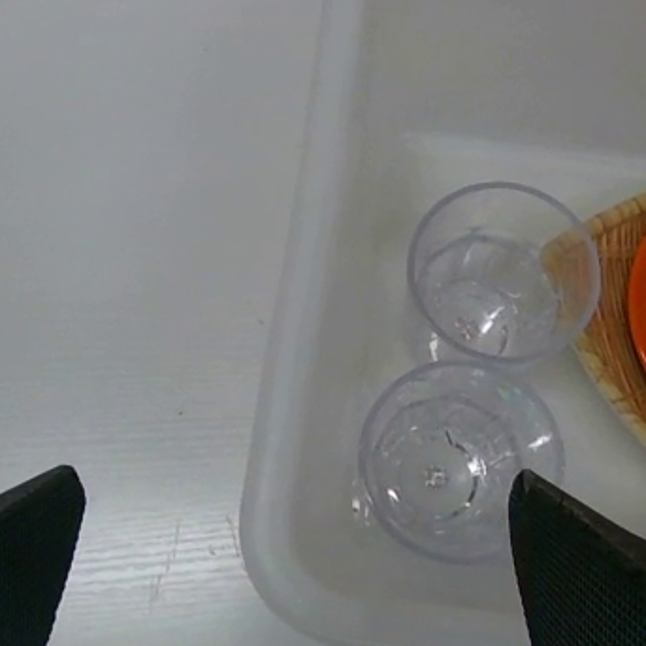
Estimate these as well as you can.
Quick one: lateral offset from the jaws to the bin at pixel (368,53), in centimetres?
It comes to 2.5 cm to the right.

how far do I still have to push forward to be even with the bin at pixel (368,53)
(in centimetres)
That'd be 24.7 cm.

